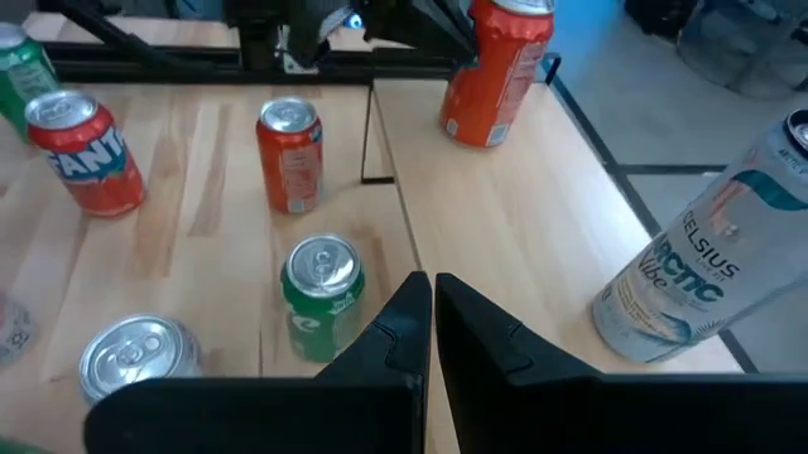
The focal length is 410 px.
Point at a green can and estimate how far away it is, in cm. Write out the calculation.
Location: (321, 273)
Edge pixels: (288, 303), (362, 292)
Size in pixels = sqrt((362 - 288)^2 + (303 - 292)^2) = 75 px
Real size ≈ 5.3 cm
Distance from the camera = focal length * real size / size in pixels = 410 * 5.3 / 75 = 29.0 cm
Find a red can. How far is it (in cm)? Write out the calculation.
Location: (73, 131)
Edge pixels: (57, 173), (117, 129)
Size in pixels = sqrt((117 - 57)^2 + (173 - 129)^2) = 74 px
Real size ≈ 6.6 cm
Distance from the camera = focal length * real size / size in pixels = 410 * 6.6 / 74 = 36.6 cm
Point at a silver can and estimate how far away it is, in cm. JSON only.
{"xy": [144, 348], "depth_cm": 24.8}
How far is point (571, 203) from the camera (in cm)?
34.2
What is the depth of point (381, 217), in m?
0.494
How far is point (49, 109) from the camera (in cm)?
36.2
